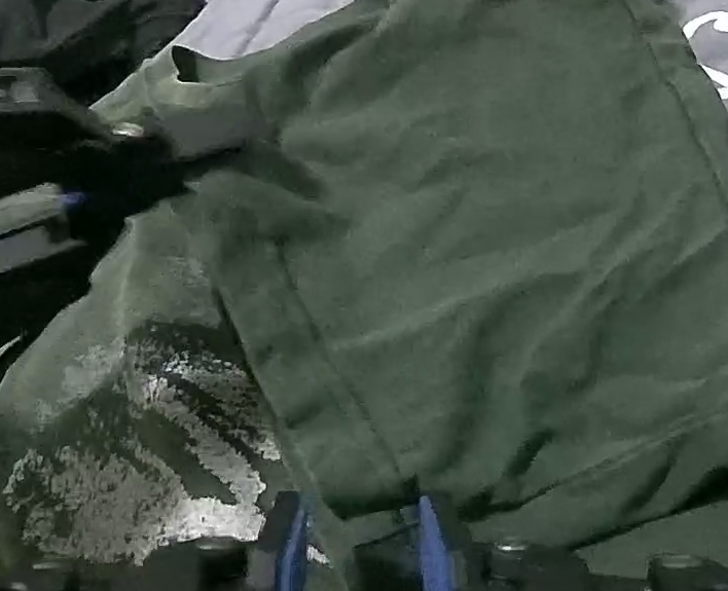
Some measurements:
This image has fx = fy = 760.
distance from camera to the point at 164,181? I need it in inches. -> 8.2
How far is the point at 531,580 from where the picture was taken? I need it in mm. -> 87
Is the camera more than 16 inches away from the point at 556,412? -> no
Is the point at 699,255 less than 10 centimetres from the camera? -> no
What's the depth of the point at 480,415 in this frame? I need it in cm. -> 17.9
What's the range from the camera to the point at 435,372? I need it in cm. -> 18.1
